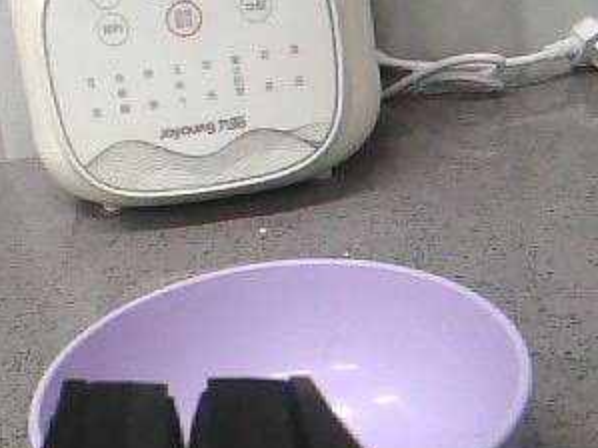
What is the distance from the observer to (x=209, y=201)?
55.9cm

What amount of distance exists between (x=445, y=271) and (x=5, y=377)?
196 mm

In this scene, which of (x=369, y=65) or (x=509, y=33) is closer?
(x=369, y=65)

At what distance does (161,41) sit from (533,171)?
0.209 meters

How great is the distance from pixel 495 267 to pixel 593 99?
239mm

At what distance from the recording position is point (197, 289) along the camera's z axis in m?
0.328

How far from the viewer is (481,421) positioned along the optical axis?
10.90 inches

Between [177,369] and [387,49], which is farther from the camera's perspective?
[387,49]

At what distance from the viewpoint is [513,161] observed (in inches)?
22.01

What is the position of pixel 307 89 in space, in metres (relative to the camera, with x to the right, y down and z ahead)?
(0.004, -0.069, 0.504)

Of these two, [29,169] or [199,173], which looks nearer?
[199,173]

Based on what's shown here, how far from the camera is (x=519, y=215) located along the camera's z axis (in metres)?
0.494

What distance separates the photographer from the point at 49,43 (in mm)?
488

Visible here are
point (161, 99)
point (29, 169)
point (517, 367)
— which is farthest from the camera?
point (29, 169)

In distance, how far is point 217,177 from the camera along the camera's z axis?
0.514m

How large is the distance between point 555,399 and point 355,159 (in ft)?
0.882

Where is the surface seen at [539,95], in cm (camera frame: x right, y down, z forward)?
(15.3, -8.4, 66.1)

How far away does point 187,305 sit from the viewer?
0.325m

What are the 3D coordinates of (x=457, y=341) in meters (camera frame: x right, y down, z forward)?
(0.045, 0.033, 0.293)

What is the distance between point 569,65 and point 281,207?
259 mm

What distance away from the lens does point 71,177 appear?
53.4 centimetres

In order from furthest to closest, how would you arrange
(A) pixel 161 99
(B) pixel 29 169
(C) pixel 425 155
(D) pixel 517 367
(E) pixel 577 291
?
(B) pixel 29 169
(C) pixel 425 155
(A) pixel 161 99
(E) pixel 577 291
(D) pixel 517 367

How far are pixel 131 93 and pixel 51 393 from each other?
244mm
